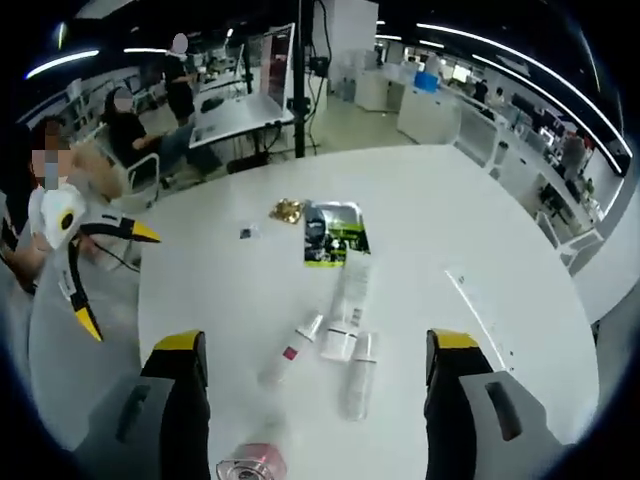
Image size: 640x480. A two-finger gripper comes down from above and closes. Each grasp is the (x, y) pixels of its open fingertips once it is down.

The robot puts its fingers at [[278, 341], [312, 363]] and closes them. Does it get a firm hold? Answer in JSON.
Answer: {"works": true}

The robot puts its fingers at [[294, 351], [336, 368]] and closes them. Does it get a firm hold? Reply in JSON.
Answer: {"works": false, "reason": "finger_hits_object"}

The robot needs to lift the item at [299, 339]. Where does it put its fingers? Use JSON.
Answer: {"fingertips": [[286, 334], [314, 354]]}

